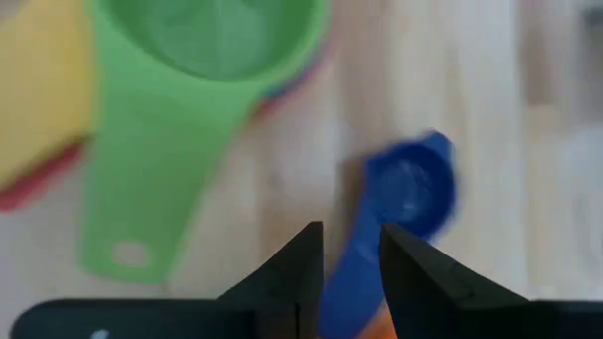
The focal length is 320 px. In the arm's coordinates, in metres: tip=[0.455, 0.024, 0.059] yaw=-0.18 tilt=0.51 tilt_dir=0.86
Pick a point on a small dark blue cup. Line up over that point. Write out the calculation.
Small dark blue cup: at (398, 215)
Going straight down, the gripper lands at: (308, 224)
Offset right in the image: about 0.045 m
Offset up in the image: about 0.005 m
Image right, in the arm's axes = (cos(yaw), sin(yaw)) = (cos(-0.18), sin(-0.18)) = (0.984, -0.179)
Image up, in the arm's axes = (-sin(yaw), cos(yaw)) = (0.179, 0.984)
Move = offset right * image right + offset up * image up = 0.045 * (0.984, -0.179) + 0.005 * (0.179, 0.984) = (0.045, -0.003) m
Target = tip + move = (0.455, 0.024) + (0.045, -0.003) = (0.500, 0.021) m
Distance to move = sqrt(0.045^2 + (-0.003)^2) = 0.045 m
Already lined up (within 0.02 m)? 0.045 >= 0.02, so no
